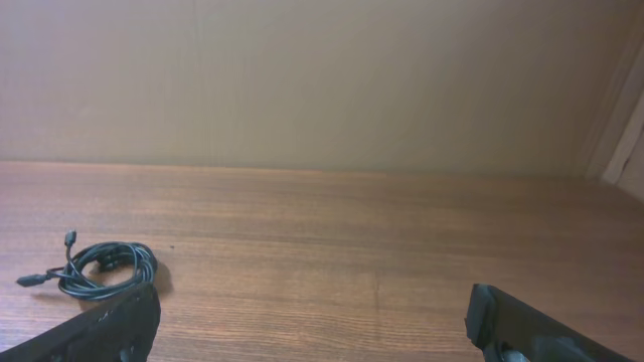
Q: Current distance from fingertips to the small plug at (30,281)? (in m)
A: ~0.393 m
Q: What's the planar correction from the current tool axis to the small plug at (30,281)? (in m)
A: 0.302 m left and 0.165 m down
